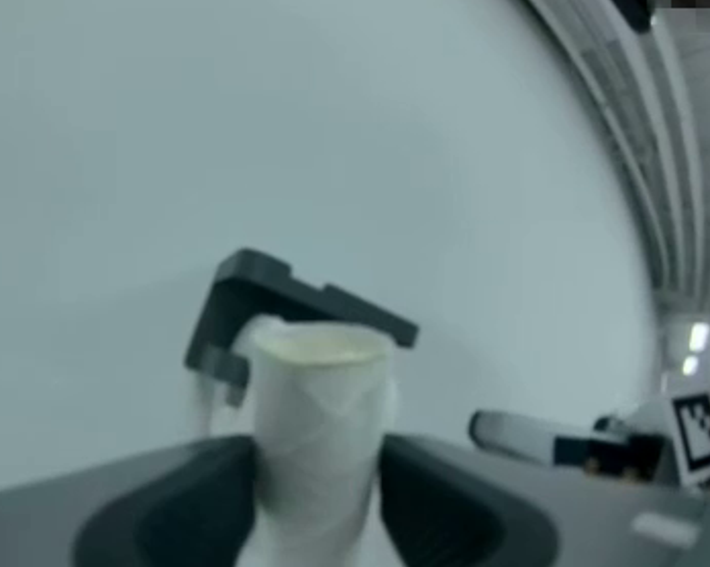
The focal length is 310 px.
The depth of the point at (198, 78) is 253 millimeters.
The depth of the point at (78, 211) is 191 millimeters.
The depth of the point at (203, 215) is 253 millimeters.
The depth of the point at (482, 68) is 589 millimeters.
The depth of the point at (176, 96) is 241 millimeters.
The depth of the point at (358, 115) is 366 millimeters.
